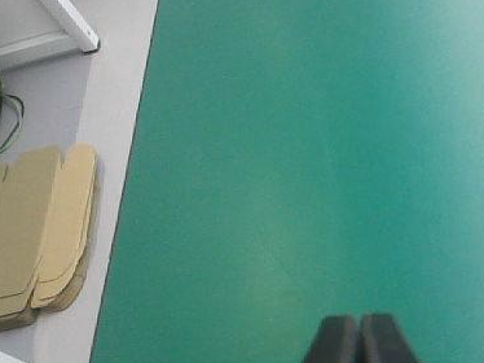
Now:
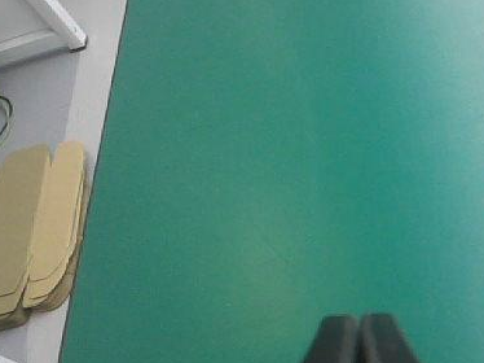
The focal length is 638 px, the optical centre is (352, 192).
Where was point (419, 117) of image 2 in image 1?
[433, 157]
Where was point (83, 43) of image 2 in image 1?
[96, 46]
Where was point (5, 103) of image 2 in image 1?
[17, 102]
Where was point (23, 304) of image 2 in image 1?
[32, 304]
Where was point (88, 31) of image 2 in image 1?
[101, 34]
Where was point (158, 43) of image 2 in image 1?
[182, 70]
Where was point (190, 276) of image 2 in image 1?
[212, 303]
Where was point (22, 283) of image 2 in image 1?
[31, 283]
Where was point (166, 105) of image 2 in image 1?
[189, 133]
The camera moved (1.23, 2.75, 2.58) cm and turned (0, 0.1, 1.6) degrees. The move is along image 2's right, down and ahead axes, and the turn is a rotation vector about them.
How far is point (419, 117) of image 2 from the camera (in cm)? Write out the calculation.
In image 1: (433, 157)
Lens distortion: small
Without the rotation = (433, 157) rotated by (0, -0.1, -1.6) degrees = (431, 155)
Shift in y = 155 - 117 = 38 px
Pixels from centre = 155 - 192 = -37 px
Depth = (focal length · move down - pixels from centre · move ahead) / shift = (638 · 2.75 - (-37) · 2.58) / 38 = (1754.5 - (-95.46)) / 38 = 1849.96 / 38 = 48.7 cm
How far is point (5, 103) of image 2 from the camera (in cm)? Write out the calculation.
In image 1: (17, 102)
Lens distortion: too large to triangulate
Estimated depth ≈ 202.5 cm
